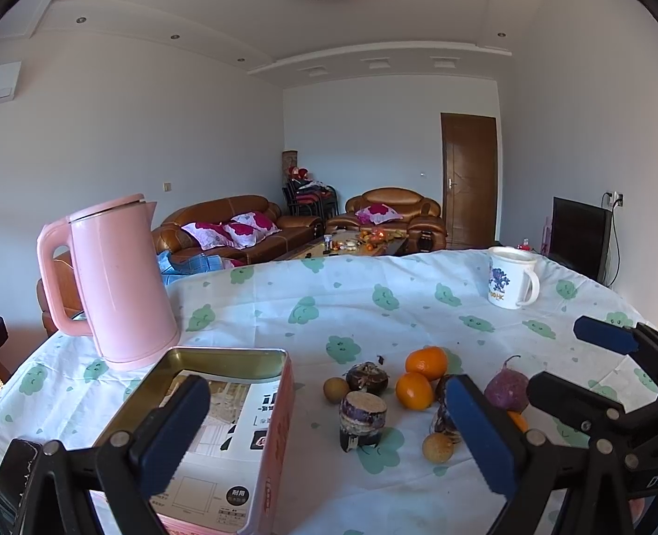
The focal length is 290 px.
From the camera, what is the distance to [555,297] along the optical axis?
425 millimetres

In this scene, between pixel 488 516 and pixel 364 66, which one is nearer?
pixel 488 516

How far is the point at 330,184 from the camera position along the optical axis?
180.04 inches

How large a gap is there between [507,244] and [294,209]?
10.588ft

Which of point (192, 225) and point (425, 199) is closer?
point (192, 225)

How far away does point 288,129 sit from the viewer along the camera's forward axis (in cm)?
455.7

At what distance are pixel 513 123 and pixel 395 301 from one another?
3.940m

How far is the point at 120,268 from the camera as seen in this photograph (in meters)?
0.298

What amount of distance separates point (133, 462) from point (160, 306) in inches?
14.07

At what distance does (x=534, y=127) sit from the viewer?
228.1 cm

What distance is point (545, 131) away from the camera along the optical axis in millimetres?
2038

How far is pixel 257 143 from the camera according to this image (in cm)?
394.1

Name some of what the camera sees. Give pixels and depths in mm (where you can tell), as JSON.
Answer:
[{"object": "open pink tin box", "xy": [222, 355], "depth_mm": 289}, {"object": "dark phone", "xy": [8, 495]}, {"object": "pink kettle", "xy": [120, 280], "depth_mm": 299}, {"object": "purple radish", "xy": [506, 390], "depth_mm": 202}, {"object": "white mug", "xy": [510, 278], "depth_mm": 426}]

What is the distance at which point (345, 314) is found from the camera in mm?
448

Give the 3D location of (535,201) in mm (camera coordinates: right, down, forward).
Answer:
(2304, -806, 2526)

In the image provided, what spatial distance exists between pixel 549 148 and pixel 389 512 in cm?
319.2

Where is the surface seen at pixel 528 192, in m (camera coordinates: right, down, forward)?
(2.367, -0.962, 2.723)

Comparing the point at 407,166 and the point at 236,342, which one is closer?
the point at 236,342
